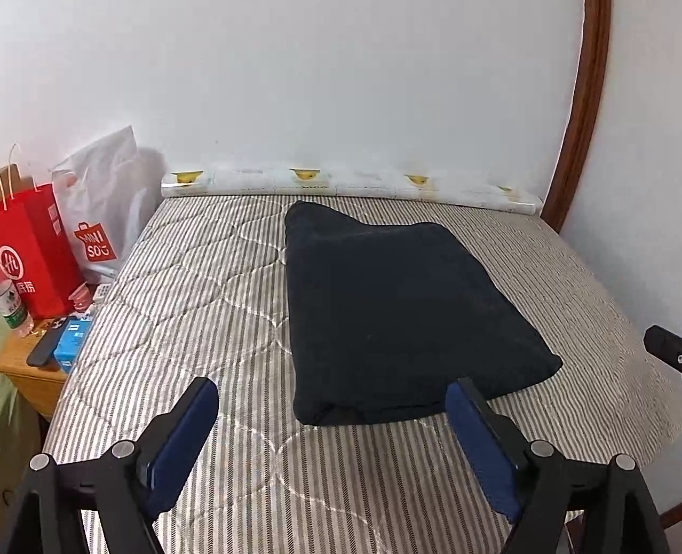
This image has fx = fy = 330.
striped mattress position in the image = (208, 327)
